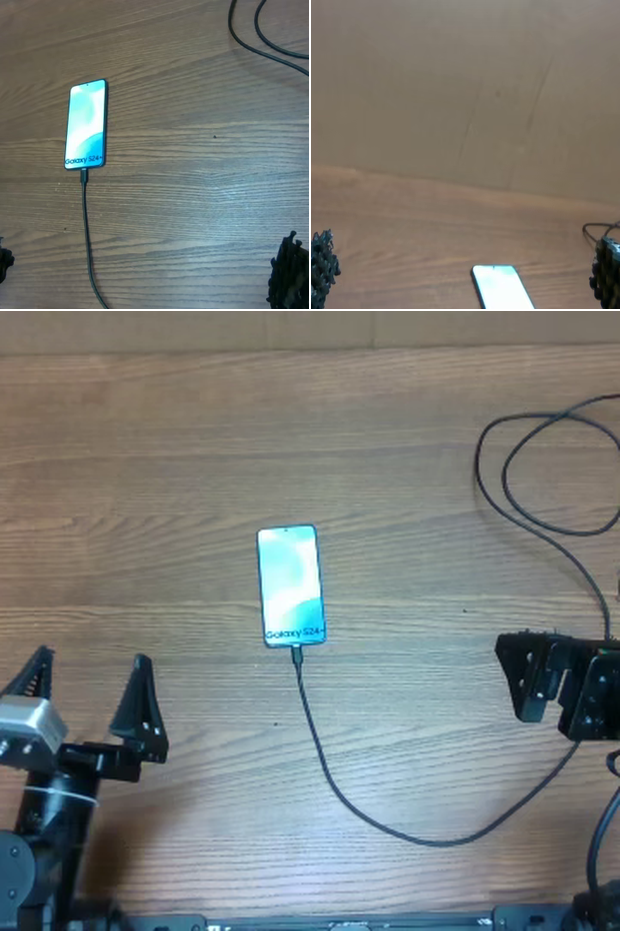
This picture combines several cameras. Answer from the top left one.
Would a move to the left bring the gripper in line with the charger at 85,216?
Yes.
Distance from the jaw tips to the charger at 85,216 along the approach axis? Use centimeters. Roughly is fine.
28 cm.
